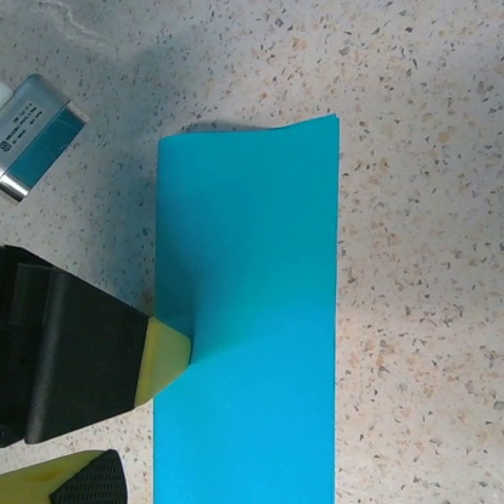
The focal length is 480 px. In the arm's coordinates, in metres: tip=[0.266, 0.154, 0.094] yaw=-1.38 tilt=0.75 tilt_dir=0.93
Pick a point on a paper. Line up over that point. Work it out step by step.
Paper: at (247, 200)
Spot straight below the gripper: (452, 409)
Offset right in the picture ≈ -0.091 m
Offset up in the picture ≈ 0.088 m
Picture right, in the arm's axes = (cos(yaw), sin(yaw)) = (cos(-1.38), sin(-1.38)) = (0.190, -0.982)
Picture up, in the arm's axes = (-sin(yaw), cos(yaw)) = (0.982, 0.190)
Move = offset right × picture right + offset up × picture up = -0.091 × (0.190, -0.982) + 0.088 × (0.982, 0.190) = (0.069, 0.106) m
Target = tip + move = (0.266, 0.154) + (0.069, 0.106) = (0.335, 0.260) m
Distance to move = √(0.069² + 0.106²) = 0.126 m
Already lined up (within 0.02 m)? 0.126 ≥ 0.02, so no
